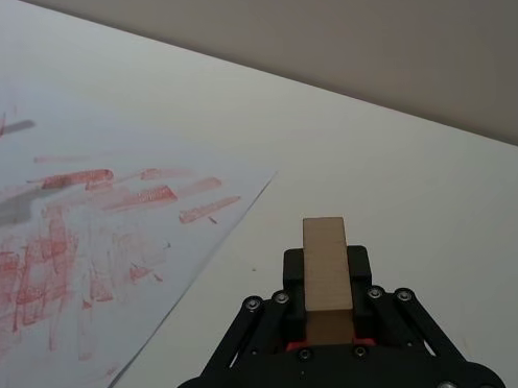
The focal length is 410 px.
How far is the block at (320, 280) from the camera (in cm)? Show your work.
True size ≈ 1.7 cm
Endpoints: (304, 281), (350, 280)
Size in pixels = √((350 - 304)² + (281 - 280)²) = 46 px
Depth = focal length × true size / size in pixels = 410 × 1.7 / 46 = 15.2 cm
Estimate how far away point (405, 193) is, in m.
0.310
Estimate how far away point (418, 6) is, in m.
0.342
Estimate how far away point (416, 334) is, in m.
0.130
